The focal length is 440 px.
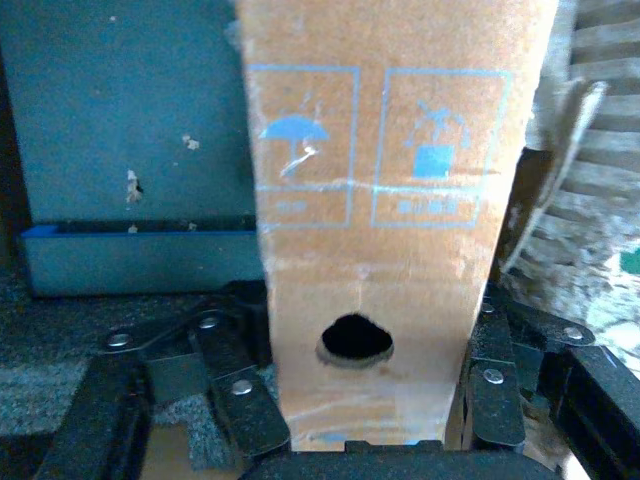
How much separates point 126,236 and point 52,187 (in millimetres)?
47

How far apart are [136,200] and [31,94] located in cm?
7.2

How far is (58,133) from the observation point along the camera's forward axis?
9.35 inches

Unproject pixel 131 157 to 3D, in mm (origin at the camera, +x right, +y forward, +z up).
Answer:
(-103, 244, 45)

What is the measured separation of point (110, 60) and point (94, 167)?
0.06m

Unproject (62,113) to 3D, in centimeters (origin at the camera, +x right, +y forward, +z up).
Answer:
(-13.4, 23.4, 6.6)

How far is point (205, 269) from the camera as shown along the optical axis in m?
0.26

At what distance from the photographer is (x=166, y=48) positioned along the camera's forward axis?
0.23 metres

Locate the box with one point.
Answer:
[385,220]

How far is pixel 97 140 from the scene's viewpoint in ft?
0.79

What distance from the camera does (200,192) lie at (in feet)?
0.84

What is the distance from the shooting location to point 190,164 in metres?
0.25

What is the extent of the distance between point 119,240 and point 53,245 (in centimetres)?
3.5

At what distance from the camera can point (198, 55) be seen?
0.755 ft

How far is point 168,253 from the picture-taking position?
257 millimetres
